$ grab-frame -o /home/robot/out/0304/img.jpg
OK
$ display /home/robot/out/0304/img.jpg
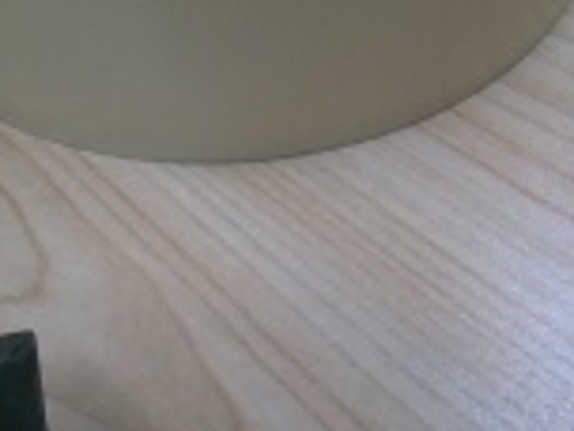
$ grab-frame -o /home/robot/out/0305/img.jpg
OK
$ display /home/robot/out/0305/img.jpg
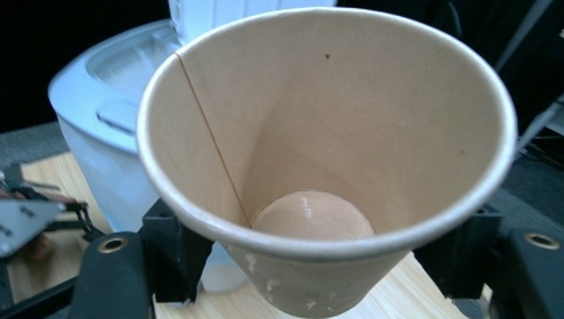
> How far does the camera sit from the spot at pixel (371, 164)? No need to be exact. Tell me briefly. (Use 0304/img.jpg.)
The camera is 12 cm from the spot at pixel (371, 164).
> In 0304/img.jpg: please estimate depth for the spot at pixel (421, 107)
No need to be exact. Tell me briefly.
13 cm.
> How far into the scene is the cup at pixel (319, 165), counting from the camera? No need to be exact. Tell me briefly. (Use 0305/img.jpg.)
I'd estimate 15 cm.
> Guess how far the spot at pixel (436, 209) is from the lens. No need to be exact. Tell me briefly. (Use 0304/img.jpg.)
Close to 12 cm.
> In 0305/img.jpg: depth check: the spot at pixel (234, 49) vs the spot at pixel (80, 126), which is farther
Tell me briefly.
The spot at pixel (80, 126) is more distant.
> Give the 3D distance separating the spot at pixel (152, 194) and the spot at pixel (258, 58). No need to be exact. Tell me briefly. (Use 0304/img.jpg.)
Around 3 cm, point to point.
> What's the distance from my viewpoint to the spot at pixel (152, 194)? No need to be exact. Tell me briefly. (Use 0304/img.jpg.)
About 12 cm from the camera.
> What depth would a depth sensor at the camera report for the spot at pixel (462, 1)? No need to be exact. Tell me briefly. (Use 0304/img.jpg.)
11 cm or so.
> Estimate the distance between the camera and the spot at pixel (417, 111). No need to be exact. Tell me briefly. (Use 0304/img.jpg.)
13 cm.
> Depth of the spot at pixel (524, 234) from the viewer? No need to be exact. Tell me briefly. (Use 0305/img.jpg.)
The camera is 6 cm from the spot at pixel (524, 234).
